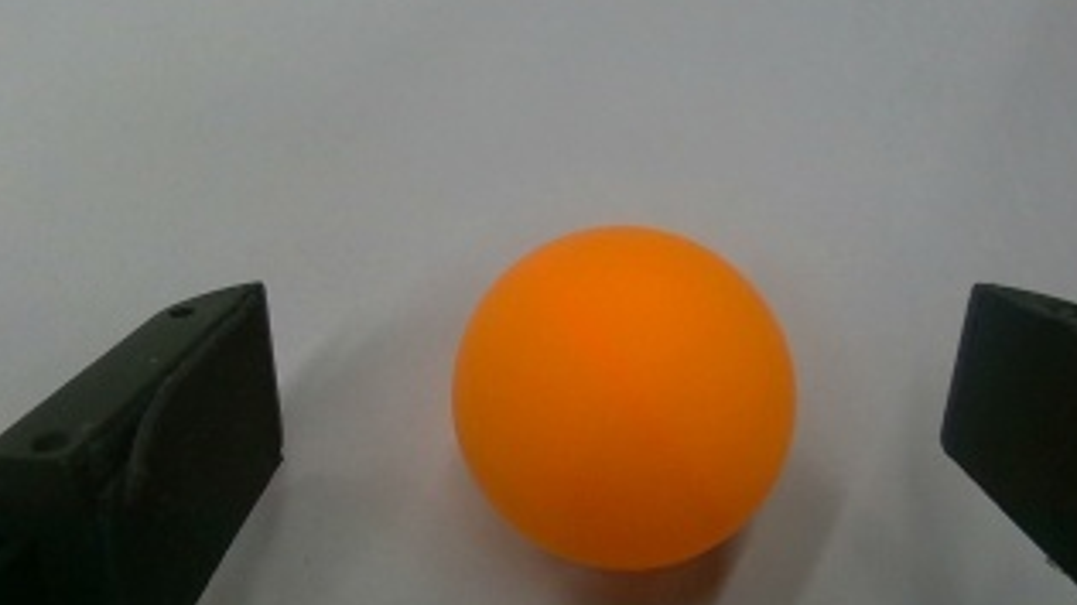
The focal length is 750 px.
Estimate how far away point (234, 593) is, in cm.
9.3
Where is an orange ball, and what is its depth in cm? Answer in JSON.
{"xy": [623, 398], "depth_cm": 7.5}
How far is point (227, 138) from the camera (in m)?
0.128
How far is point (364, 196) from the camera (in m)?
0.125
